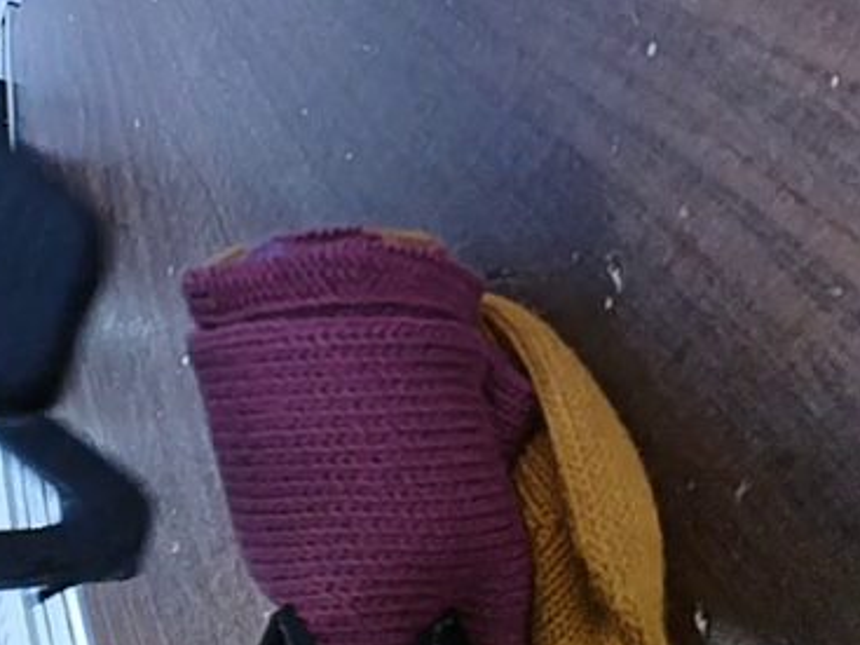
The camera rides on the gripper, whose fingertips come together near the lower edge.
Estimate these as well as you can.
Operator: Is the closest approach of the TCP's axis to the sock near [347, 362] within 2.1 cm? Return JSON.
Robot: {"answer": false}
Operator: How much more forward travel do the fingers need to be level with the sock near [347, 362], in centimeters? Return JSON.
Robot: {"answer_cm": 0.8}
